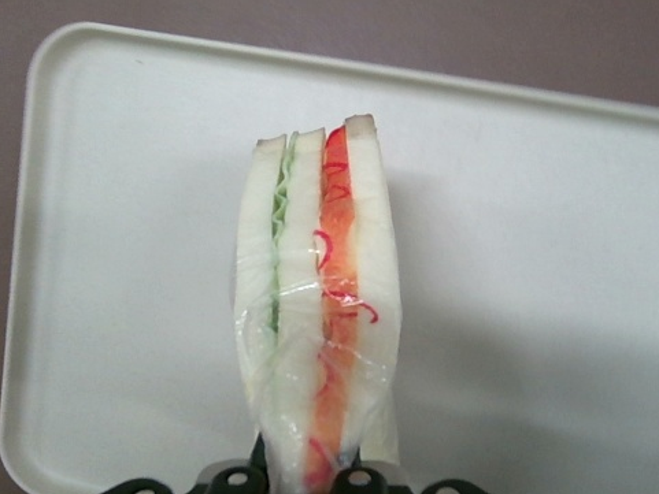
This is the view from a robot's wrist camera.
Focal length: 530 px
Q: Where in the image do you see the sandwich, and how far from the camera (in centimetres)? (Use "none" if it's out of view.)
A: (315, 329), 15.2 centimeters
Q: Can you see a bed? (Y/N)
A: N
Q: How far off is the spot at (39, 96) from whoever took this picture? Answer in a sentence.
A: The camera sees the spot at (39, 96) at a depth of 29.4 centimeters.
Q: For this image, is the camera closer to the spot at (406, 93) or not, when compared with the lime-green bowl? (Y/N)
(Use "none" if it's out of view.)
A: none
